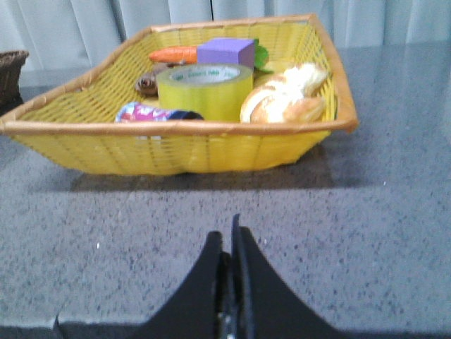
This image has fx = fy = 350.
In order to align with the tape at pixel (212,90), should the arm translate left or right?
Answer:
left
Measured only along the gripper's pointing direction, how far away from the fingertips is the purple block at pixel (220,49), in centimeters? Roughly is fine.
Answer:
36 cm
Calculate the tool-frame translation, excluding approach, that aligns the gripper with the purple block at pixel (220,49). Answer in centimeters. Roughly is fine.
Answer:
1 cm to the left, 5 cm up
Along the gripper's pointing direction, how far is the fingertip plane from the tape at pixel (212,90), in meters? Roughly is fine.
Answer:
0.26 m
